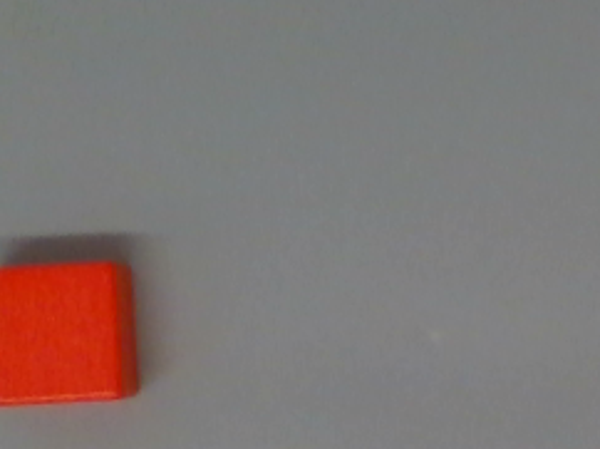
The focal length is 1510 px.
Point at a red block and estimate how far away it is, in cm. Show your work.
Position in the image: (55, 323)
Edge pixels: (51, 266), (60, 400)
Size in the image = √((60 − 51)² + (400 − 266)²) = 134 px
Real size ≈ 4.2 cm
Depth = focal length × real size ÷ size in the image = 1510 × 4.2 ÷ 134 = 47.3 cm
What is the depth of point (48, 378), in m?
0.479
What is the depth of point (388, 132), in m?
0.499
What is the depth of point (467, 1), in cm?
49.8
